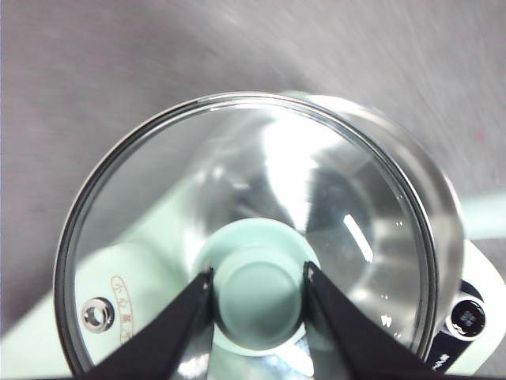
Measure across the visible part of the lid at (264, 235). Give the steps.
Physical size ≈ 14.8 cm
Edge pixels: (62, 233), (426, 238)
Size in pixels = √((426 - 62)² + (238 - 233)²) = 364 px
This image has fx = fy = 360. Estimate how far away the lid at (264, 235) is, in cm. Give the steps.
Distance = focal length · physical size / size in pixels = 360 · 14.8 / 364 = 14.6 cm
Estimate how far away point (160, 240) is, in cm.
16.3
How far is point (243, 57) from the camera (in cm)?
35.5
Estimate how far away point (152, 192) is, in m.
0.157
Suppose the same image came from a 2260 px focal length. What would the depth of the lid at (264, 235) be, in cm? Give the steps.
Distance = focal length · physical size / size in pixels = 2260 · 14.8 / 364 = 91.9 cm
